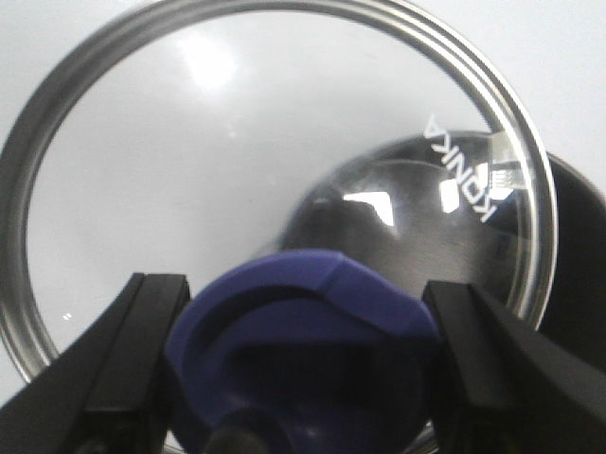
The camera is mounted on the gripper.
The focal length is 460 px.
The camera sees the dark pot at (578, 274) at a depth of 0.247 metres.
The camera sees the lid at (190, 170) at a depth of 0.279 metres.
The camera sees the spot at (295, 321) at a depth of 0.089 metres.
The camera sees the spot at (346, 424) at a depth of 0.091 metres.
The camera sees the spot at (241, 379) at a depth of 0.090 metres.
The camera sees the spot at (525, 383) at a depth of 0.079 metres.
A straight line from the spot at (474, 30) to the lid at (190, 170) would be 0.188 metres long.
